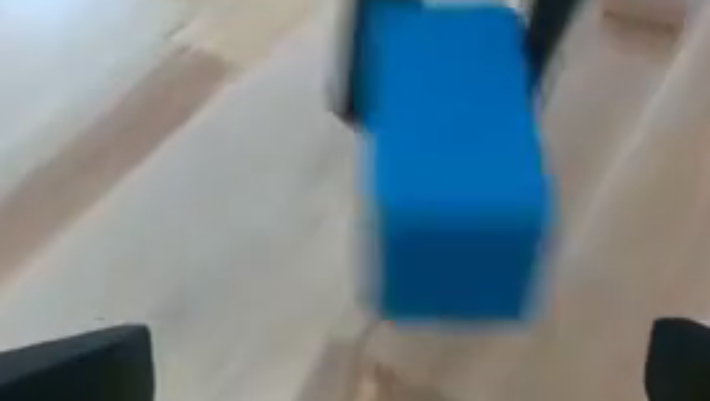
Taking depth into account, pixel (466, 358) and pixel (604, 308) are 4.3 centimeters apart.
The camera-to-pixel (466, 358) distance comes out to 22.4 centimeters.
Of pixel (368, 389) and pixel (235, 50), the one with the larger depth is pixel (235, 50).
